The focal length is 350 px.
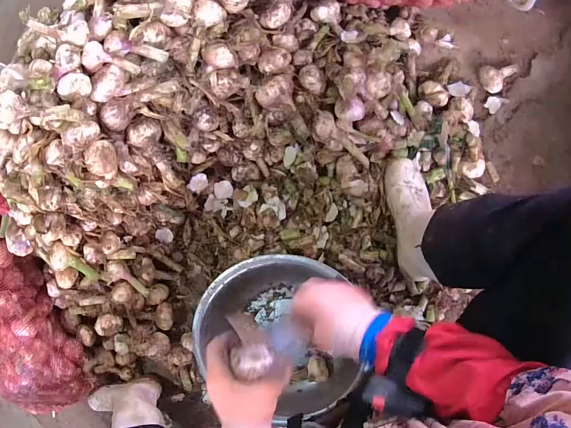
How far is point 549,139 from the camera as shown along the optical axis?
61.9 centimetres

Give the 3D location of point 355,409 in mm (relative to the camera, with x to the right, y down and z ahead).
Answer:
(87, 237, 366)

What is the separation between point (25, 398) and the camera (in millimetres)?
575

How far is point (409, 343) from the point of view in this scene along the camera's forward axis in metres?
0.342

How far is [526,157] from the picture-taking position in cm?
63.5

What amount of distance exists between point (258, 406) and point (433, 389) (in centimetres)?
18.0

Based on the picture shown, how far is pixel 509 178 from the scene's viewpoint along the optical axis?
0.642m

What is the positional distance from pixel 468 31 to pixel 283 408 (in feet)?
3.162

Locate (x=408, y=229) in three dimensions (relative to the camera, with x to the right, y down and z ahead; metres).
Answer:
(0.211, 0.026, 0.569)

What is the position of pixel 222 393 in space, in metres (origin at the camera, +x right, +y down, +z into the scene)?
(-0.066, 0.192, 0.331)

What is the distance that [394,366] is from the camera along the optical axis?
1.100ft

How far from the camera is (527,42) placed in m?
0.645

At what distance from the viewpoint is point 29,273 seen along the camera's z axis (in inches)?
24.09

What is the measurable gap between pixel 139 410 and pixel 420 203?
708 millimetres

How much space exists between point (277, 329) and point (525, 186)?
627mm

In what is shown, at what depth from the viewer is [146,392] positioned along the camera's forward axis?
2.215ft

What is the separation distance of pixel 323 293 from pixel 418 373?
16.0cm

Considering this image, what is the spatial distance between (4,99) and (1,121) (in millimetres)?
31
